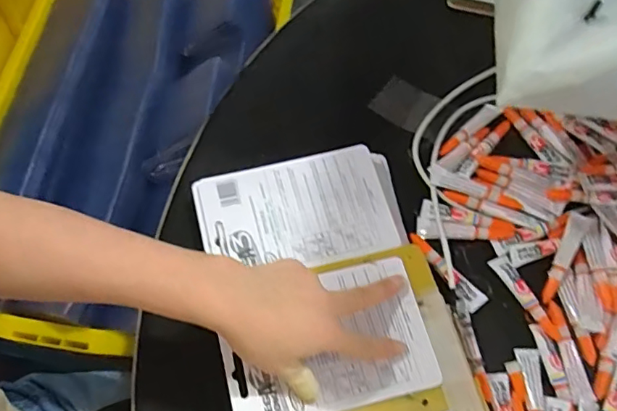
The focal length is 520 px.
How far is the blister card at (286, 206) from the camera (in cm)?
47.2
